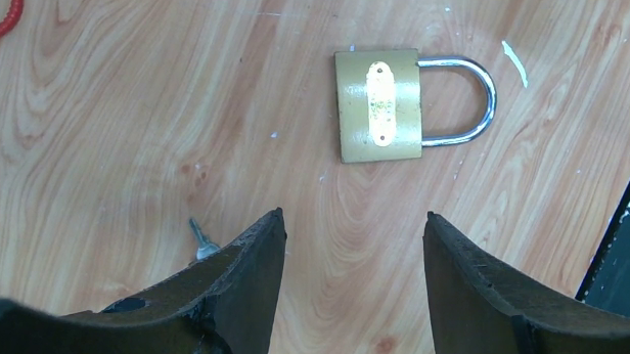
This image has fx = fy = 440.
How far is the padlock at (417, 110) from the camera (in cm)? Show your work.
True span ≈ 6.4 cm
Endpoints: (413, 49), (420, 155)
Apparent span = √((420 − 413)² + (155 − 49)²) = 106 px
Depth = focal length × true span / apparent span = 440 × 6.4 / 106 = 26.6 cm
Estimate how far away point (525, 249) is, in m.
0.305
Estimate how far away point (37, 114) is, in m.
0.261
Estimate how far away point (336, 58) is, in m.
0.262
